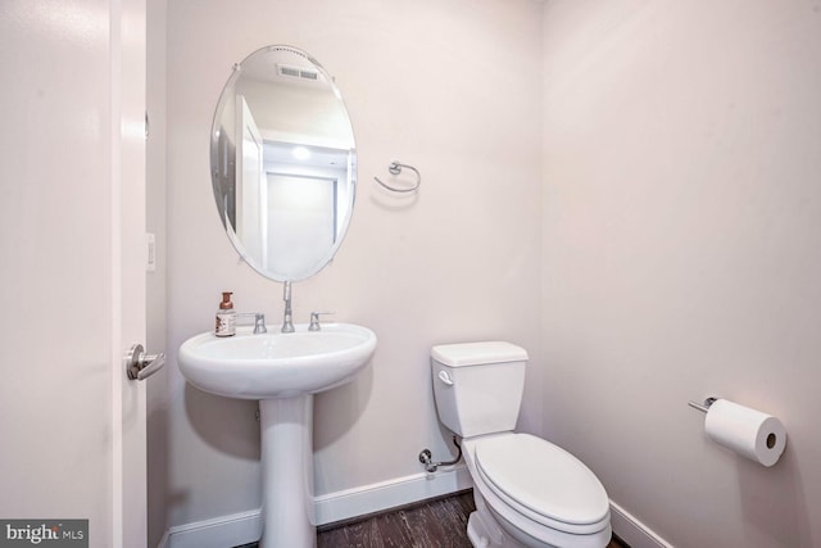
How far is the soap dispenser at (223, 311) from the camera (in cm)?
113.6
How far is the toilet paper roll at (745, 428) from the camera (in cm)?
84.4
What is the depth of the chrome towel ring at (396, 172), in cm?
143.6
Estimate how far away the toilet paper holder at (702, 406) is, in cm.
100.0
